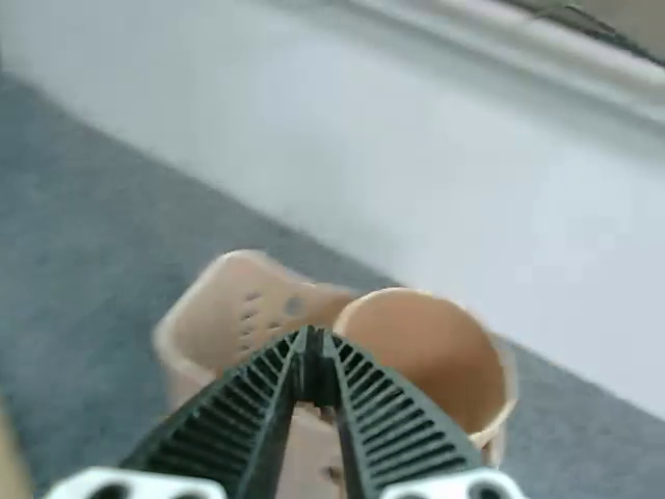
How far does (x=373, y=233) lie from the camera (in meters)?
0.469

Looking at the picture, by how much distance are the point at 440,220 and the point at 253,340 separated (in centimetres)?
22.2

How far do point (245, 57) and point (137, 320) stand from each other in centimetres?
24.8

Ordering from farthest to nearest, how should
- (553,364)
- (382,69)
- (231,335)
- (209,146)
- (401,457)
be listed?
(209,146) → (553,364) → (382,69) → (231,335) → (401,457)

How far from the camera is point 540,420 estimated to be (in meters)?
0.397

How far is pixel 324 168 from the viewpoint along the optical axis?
17.86 inches

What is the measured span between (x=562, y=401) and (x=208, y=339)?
1.069 ft

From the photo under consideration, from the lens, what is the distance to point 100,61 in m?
0.511

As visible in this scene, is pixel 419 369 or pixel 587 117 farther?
pixel 587 117

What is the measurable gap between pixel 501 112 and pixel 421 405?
12.04 inches

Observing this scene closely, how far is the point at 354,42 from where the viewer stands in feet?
1.221

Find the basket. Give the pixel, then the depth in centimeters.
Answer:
(234, 313), 26.0 centimeters

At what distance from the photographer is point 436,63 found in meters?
0.353

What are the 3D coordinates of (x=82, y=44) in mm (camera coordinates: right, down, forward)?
(-284, -224, 509)

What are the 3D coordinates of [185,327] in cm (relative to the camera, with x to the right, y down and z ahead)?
(-7.4, 3.6, 21.7)

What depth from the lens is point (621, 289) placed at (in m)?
0.383

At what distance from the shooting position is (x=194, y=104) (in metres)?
0.483

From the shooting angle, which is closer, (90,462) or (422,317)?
(422,317)
